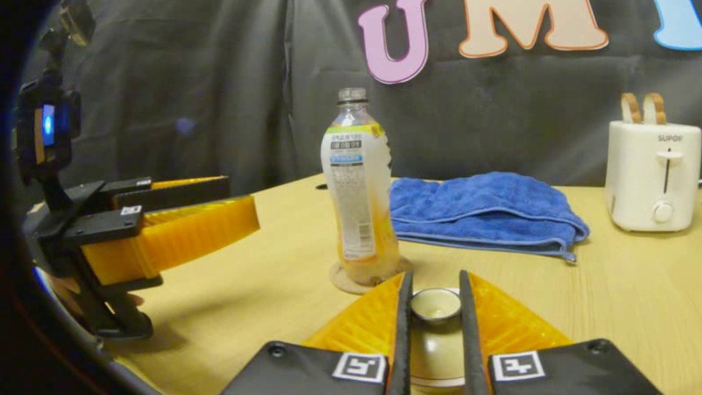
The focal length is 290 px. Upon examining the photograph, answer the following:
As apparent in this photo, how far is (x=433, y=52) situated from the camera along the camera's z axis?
0.65m

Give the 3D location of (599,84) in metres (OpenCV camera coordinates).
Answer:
(0.515, -0.268, 0.388)

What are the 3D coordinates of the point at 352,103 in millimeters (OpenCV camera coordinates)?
(-2, -93, 241)

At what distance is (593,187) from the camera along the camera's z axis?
46.7 centimetres

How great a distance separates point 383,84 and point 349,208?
2.206ft

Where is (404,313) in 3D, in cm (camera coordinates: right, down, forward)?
(1.8, 5.4, 10.7)

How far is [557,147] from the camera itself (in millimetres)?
511

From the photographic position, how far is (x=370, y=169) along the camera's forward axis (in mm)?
238

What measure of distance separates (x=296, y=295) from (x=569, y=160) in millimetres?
625

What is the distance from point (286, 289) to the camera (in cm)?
29.8

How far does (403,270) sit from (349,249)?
0.241ft

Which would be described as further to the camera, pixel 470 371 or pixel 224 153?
pixel 224 153

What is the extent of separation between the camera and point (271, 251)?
0.40 m

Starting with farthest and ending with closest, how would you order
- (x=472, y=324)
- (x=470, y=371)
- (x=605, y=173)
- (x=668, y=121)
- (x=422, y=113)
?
(x=422, y=113), (x=605, y=173), (x=668, y=121), (x=472, y=324), (x=470, y=371)

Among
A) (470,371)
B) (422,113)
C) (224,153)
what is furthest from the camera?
(224,153)

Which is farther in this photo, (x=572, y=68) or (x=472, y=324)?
(x=572, y=68)

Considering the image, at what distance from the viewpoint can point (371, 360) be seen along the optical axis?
0.239ft

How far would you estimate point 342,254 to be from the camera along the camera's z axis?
276mm

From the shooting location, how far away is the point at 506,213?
32.9 cm

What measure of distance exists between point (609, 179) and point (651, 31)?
41.9 centimetres

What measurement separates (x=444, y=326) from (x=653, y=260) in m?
0.30

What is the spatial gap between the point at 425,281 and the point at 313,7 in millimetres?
1149

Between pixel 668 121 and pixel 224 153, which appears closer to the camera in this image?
pixel 668 121
